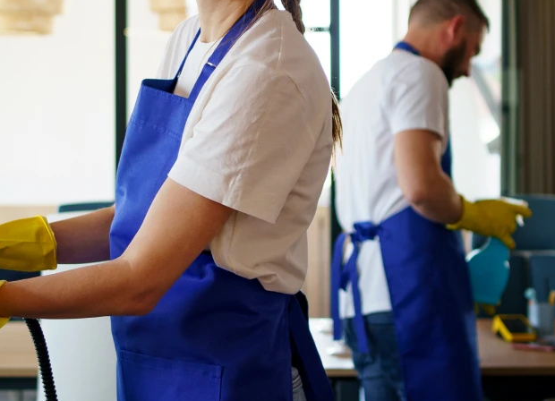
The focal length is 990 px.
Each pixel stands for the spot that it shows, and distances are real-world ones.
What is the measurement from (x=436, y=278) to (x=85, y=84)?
247cm

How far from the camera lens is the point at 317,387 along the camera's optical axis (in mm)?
1370

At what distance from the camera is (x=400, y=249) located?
2222mm

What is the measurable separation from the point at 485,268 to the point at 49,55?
238 centimetres

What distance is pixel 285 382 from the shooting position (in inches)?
50.4

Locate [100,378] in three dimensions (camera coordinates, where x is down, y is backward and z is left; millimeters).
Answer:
(363, -2018, 362)

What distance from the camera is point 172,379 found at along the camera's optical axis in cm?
123

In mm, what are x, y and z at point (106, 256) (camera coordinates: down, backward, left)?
(85, -1494, 261)

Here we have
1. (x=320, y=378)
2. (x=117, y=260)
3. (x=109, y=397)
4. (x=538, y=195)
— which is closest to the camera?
(x=117, y=260)

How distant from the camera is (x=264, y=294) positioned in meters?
1.24

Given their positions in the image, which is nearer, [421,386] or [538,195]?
[421,386]

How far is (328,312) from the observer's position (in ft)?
14.6

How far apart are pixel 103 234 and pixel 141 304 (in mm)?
363

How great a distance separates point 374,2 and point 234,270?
323 centimetres

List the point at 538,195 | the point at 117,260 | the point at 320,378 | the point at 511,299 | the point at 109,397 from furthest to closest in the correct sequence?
the point at 538,195
the point at 511,299
the point at 109,397
the point at 320,378
the point at 117,260

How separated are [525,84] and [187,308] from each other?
3.26 m

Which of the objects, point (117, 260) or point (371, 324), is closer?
point (117, 260)

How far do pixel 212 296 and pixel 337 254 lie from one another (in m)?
1.29

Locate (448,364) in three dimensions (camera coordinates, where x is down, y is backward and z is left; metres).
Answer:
(0.35, -2.17, -0.37)

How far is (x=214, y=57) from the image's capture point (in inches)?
49.1

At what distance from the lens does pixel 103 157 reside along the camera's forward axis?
14.1ft

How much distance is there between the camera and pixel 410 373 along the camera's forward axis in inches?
86.3

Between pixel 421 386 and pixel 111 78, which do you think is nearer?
pixel 421 386
